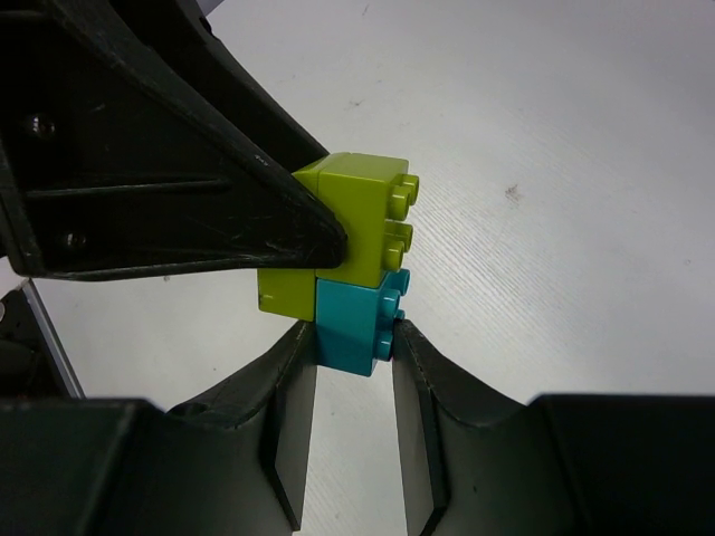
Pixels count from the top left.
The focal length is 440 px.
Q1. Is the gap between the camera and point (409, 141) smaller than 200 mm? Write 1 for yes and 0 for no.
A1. 0

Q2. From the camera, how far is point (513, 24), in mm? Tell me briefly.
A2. Somewhere near 448 mm.

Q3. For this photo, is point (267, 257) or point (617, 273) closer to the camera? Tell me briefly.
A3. Point (267, 257) is in front.

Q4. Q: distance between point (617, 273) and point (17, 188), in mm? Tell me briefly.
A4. I'd say 376 mm.

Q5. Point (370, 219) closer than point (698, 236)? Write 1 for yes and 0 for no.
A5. 1

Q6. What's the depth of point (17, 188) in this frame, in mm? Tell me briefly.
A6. The depth is 104 mm.

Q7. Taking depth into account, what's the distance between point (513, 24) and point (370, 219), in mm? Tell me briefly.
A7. Somewhere around 437 mm.

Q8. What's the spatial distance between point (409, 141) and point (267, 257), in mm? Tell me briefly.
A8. Straight line: 345 mm.

